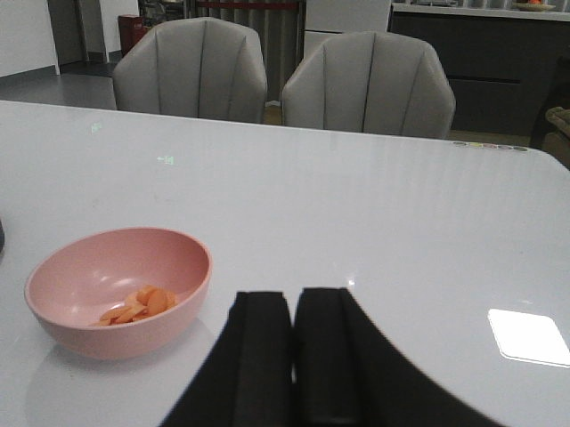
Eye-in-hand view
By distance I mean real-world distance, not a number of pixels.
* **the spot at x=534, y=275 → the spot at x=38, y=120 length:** 88 cm
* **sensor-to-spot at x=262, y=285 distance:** 42 cm
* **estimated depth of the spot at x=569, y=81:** 182 cm
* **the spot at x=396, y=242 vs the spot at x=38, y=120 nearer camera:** The spot at x=396, y=242
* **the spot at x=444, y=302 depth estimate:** 41 cm
